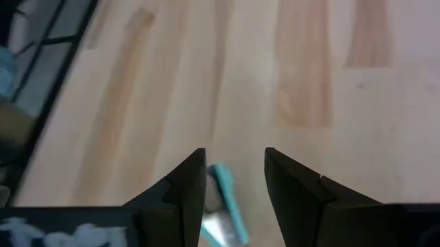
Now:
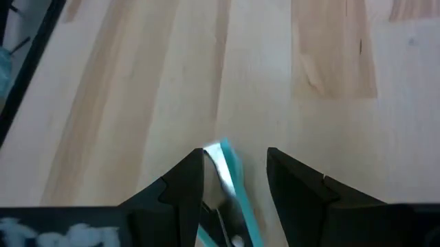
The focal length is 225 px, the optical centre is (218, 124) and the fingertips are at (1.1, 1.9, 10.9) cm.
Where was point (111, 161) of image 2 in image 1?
[128, 169]
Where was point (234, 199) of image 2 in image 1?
[227, 209]
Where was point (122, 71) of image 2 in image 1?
[137, 95]
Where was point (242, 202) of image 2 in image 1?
[233, 212]
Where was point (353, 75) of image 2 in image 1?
[317, 109]
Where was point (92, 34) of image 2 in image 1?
[112, 61]
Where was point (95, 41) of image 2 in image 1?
[115, 67]
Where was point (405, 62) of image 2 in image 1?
[355, 101]
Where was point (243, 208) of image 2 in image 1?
[235, 218]
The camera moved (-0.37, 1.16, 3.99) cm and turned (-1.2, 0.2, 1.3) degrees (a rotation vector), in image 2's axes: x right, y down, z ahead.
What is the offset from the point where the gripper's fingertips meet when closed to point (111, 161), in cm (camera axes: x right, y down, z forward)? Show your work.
In image 1: (128, 169)
Lens distortion: small
Without the rotation = (128, 169) rotated by (1.2, -0.2, -1.3) degrees = (128, 166)
Disparity in x = 128 - 111 = 17 px
Pixels from centre = 128 - 218 = -90 px
Depth = (focal length · move right - pixels from centre · move ahead) / disparity = (225 · (-0.37) - (-90) · 3.99) / 17 = (-83.25 - (-359.1)) / 17 = 275.85 / 17 = 16.2 cm
Right of the camera = (x - centre x) · depth / focal length = (111 - 218) · 16.2 / 225 = -7.7 cm
Down from the camera = (y - centre y) · depth / focal length = (161 - 124) · 16.2 / 225 = 2.7 cm
From the fingertips = (right, down, depth) - fingertips = (-7.7, 2.7, 16.2) - (1.1, 1.9, 10.9) = (-8.8, 0.8, 5.3) cm
If I closed now, would that point be between the fingertips? no
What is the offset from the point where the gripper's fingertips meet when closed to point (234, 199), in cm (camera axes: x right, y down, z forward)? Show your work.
In image 1: (227, 209)
Lens distortion: small
Without the rotation = (227, 209) rotated by (1.2, -0.2, -1.3) degrees = (228, 203)
Disparity in x = 228 - 234 = -6 px, too small to triangulate
Depth by eye ≈ 10.5 cm
Right of the camera = (x - centre x) · depth / focal length = (234 - 218) · 10.5 / 225 = 0.7 cm
Down from the camera = (y - centre y) · depth / focal length = (199 - 124) · 10.5 / 225 = 3.5 cm
From the fingertips = (right, down, depth) - fingertips = (0.7, 3.5, 10.5) - (1.1, 1.9, 10.9) = (-0.4, 1.6, -0.4) cm
If I closed now, would that point be between the fingertips? maybe
